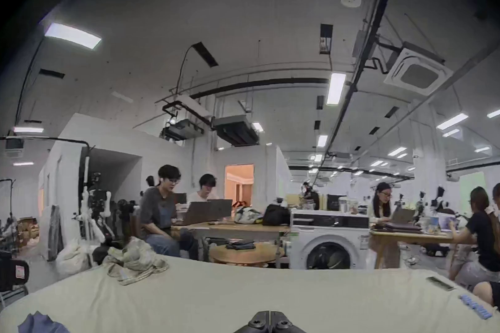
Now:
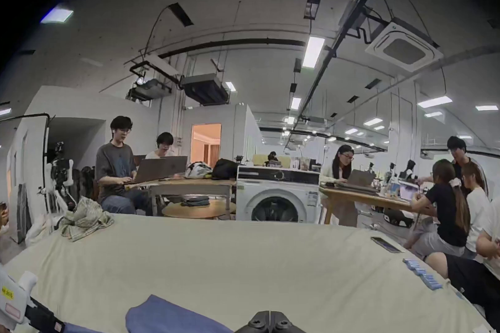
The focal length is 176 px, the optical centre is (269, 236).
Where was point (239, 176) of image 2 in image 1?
[293, 222]
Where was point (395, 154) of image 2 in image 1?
[423, 181]
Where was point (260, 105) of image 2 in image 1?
[288, 144]
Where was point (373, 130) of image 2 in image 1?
[397, 159]
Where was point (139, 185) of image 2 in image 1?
[187, 228]
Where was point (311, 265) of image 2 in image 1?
[390, 314]
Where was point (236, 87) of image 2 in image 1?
[264, 127]
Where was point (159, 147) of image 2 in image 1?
[201, 188]
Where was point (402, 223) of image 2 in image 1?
[438, 253]
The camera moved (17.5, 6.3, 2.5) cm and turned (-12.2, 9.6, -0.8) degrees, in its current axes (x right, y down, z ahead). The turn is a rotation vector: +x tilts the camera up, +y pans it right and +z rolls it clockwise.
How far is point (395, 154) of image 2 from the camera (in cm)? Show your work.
In image 1: (423, 181)
Lens distortion: too large to triangulate
Depth ≈ 453.6 cm
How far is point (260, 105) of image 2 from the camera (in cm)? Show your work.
In image 1: (288, 144)
Lens distortion: too large to triangulate
Depth ≈ 633.1 cm
